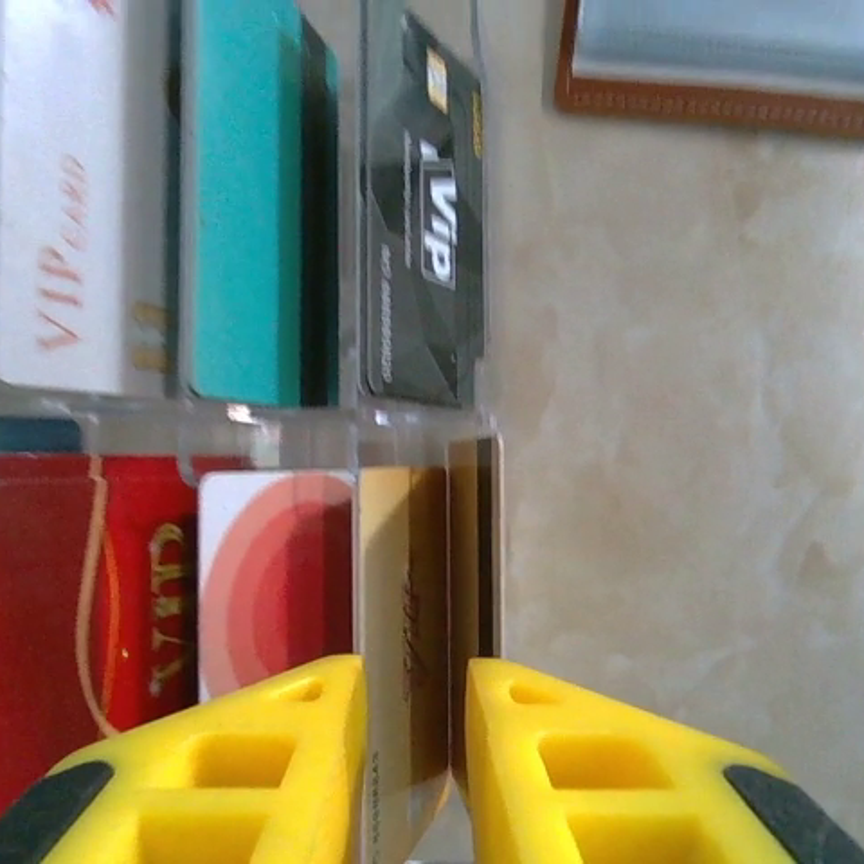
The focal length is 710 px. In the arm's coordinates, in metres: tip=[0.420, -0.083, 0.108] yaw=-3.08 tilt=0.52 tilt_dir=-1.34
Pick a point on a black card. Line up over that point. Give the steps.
Black card: pixel (425, 328)
Spot straight below the gripper: (446, 602)
Gap right in the image ≈ -0.004 m
Gap up in the image ≈ 0.061 m
Image right, in the arm's axes = (cos(yaw), sin(yaw)) = (cos(-3.08), sin(-3.08)) = (-0.998, -0.062)
Image up, in the arm's axes = (-sin(yaw), cos(yaw)) = (0.062, -0.998)
Move = gap right · image right + gap up · image up = -0.004 · (-0.998, -0.062) + 0.061 · (0.062, -0.998) = (0.008, -0.061) m
Goal = tip + move = (0.420, -0.083) + (0.008, -0.061) = (0.428, -0.144) m
Distance to move = √(0.008² + (-0.061)²) = 0.062 m
Lined up to begin with (within 0.02 m)? 0.062 ≥ 0.02, so no
